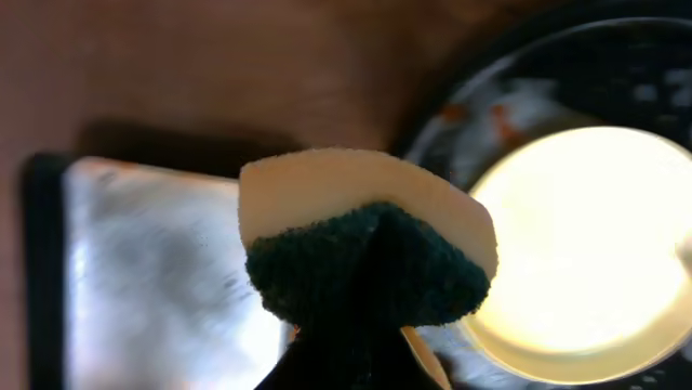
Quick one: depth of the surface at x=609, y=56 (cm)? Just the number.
21.7
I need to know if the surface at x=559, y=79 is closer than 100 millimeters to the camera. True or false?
false
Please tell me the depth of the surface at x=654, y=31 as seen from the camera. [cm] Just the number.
21.0
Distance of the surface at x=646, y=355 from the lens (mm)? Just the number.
250
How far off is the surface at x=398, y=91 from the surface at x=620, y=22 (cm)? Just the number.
13.8
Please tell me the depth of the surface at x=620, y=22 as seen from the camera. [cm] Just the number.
21.0
